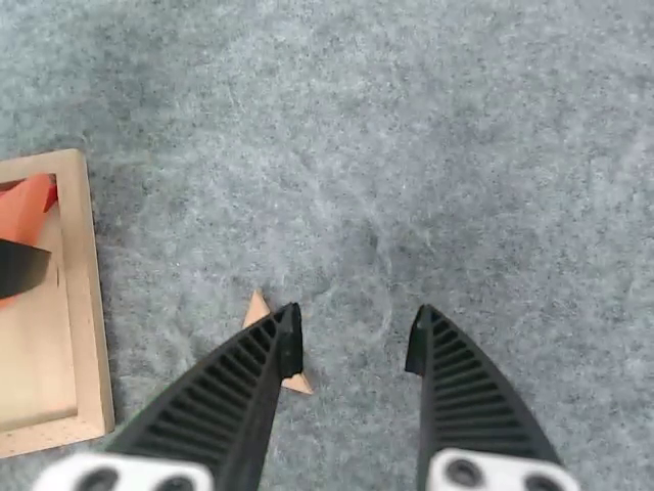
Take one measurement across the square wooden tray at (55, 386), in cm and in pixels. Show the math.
True span ≈ 12.1 cm
Edges: (57, 151), (57, 445)
Apparent span = 445 − 151 = 294 px
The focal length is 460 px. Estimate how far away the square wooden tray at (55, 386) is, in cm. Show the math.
Depth = focal length × true span / apparent span = 460 × 12.1 / 294 = 18.9 cm
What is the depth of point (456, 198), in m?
0.211
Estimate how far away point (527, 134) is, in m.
0.219
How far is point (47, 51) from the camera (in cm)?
22.2
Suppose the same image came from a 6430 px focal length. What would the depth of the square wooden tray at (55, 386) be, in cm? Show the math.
Depth = focal length × true span / apparent span = 6430 × 12.1 / 294 = 264.6 cm
